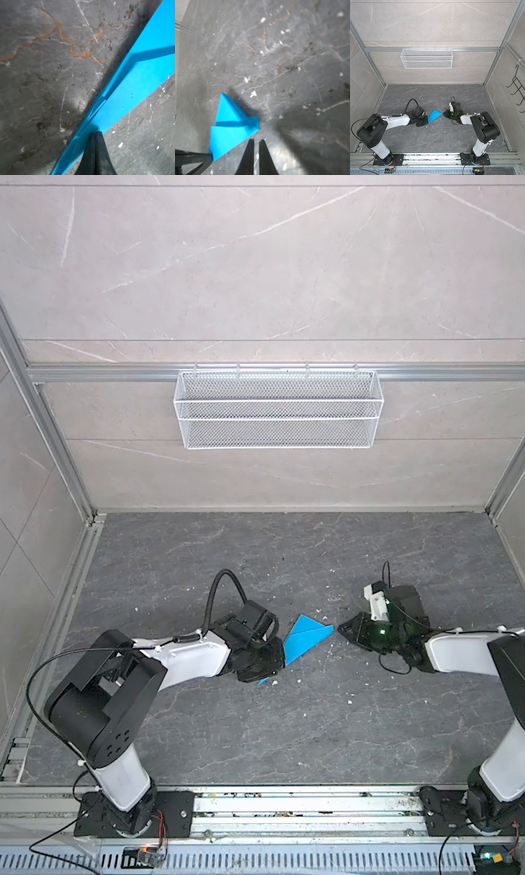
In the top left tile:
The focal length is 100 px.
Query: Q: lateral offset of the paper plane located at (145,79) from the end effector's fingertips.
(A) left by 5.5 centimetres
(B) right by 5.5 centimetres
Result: (B) right by 5.5 centimetres
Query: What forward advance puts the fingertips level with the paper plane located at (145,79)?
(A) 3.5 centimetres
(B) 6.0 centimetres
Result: (A) 3.5 centimetres
